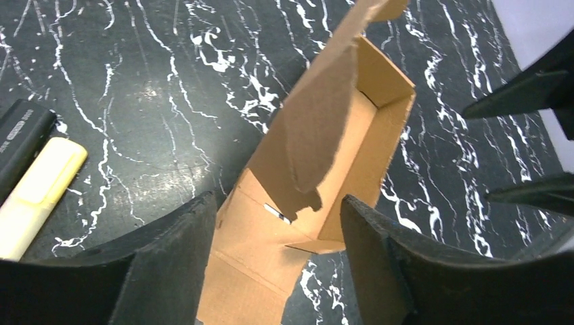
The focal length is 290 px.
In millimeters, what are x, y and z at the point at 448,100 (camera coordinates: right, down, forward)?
(230, -89, 400)

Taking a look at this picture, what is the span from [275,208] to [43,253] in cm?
16.7

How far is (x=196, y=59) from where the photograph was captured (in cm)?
26.0

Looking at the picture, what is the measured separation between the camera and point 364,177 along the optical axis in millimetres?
270

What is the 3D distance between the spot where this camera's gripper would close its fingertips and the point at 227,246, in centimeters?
10.6

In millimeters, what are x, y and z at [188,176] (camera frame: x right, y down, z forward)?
(-75, 9, 236)

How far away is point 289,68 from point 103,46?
0.543ft

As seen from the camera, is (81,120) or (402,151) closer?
(81,120)

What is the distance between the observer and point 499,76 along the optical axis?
1.546 feet

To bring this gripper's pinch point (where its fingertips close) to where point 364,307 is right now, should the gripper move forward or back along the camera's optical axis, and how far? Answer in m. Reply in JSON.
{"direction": "back", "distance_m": 0.042}

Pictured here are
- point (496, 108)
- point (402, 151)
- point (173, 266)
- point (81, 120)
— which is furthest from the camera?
point (402, 151)

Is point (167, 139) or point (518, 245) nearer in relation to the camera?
point (167, 139)

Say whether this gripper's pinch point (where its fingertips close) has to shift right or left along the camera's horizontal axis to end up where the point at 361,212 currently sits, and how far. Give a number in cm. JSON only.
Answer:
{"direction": "right", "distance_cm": 3.3}

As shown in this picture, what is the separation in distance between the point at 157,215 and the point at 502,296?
8.61 inches

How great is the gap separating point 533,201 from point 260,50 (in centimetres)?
27.0

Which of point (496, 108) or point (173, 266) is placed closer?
point (173, 266)

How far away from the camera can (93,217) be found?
0.668 ft

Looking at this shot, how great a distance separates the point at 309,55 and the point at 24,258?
0.294 metres

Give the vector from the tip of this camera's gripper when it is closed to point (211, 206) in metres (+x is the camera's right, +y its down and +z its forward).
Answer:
(-0.031, 0.002, -0.011)

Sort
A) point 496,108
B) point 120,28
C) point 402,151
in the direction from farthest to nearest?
point 402,151 > point 496,108 > point 120,28

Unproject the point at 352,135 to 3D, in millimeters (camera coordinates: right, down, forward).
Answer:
(76, -31, 311)

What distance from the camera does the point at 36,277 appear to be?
0.044m

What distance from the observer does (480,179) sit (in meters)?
0.392

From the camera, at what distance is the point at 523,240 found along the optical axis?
40.6cm

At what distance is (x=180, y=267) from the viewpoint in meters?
0.097

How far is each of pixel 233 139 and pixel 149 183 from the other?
0.078 meters

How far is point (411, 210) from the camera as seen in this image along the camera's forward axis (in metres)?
0.329
